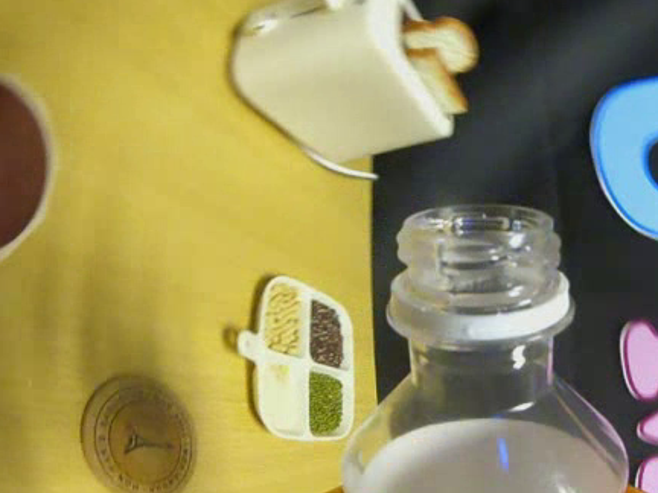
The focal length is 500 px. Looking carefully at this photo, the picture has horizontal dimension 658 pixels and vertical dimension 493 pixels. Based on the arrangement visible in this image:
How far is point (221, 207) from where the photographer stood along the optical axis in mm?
455

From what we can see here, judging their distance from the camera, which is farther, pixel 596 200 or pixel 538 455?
pixel 596 200

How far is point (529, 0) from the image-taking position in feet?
2.455

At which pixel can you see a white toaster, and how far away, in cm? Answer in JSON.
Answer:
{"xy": [340, 69], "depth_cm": 40.7}

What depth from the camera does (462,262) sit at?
0.080m

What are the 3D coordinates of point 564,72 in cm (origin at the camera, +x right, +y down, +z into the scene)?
(34.6, -32.5, 67.9)

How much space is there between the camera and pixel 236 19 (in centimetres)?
52.5

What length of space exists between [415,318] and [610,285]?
59.4 cm

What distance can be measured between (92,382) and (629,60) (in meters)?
0.827

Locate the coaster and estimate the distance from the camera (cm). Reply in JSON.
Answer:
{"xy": [137, 438], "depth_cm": 29.9}

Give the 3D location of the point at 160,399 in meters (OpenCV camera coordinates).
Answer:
(-0.128, 0.118, 0.330)

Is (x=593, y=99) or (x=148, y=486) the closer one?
(x=148, y=486)

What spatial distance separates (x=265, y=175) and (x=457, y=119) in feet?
1.209

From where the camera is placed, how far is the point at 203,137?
0.451 meters

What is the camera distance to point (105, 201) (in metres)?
0.342

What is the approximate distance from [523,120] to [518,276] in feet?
2.289

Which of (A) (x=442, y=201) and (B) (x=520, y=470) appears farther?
(A) (x=442, y=201)

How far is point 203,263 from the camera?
416mm

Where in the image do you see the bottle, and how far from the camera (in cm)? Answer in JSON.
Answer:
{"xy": [485, 423], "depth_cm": 8.5}

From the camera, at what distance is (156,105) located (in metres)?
0.403
